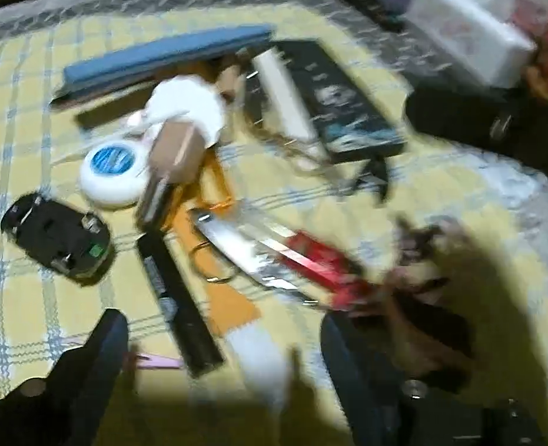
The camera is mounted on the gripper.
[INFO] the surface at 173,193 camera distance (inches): 6.9
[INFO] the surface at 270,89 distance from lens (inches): 10.0
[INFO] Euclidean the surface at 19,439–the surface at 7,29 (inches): 16.7
